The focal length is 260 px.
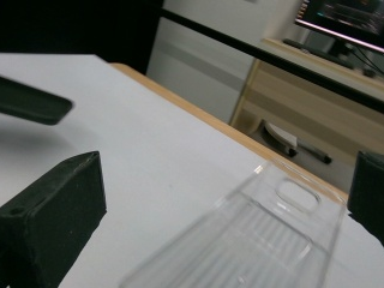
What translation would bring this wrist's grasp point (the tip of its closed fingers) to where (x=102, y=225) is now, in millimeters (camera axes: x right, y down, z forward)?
(-103, 72, 151)

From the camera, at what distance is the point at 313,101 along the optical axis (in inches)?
53.56

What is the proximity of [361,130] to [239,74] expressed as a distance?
725mm

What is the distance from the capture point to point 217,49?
5.197ft

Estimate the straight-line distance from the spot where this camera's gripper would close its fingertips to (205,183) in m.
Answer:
0.262

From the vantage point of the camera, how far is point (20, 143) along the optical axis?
0.330 metres

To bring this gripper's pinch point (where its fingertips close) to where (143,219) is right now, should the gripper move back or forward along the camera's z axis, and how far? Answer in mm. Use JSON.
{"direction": "forward", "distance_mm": 172}

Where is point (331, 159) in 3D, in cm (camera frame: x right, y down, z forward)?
(114.1, 12.3, 206.6)

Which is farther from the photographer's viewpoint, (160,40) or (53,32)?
(160,40)

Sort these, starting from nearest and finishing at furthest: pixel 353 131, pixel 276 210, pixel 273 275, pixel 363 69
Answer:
pixel 273 275
pixel 276 210
pixel 353 131
pixel 363 69

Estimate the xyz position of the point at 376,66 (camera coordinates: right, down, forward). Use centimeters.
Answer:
(115.5, -48.5, 157.0)

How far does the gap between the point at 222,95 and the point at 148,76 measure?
63.2cm

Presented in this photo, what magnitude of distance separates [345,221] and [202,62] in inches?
56.65

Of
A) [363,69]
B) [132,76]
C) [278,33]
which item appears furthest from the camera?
[278,33]

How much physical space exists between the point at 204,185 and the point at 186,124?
179 mm

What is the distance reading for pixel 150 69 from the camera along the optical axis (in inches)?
75.62

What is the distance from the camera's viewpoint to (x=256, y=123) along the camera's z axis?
2071mm

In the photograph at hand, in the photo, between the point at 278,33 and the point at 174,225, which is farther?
the point at 278,33

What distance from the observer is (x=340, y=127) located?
1.315 m

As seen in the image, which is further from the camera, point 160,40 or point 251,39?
point 160,40

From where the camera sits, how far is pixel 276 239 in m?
0.312

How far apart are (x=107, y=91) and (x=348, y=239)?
49.0cm

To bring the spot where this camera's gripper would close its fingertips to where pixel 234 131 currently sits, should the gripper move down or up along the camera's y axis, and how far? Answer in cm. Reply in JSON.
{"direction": "up", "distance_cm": 3.7}

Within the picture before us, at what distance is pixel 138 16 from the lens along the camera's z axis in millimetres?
1516

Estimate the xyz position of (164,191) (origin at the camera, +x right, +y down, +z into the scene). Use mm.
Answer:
(-34, 60, 330)

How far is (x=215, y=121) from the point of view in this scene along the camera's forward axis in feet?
2.001

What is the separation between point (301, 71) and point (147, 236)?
1025 millimetres
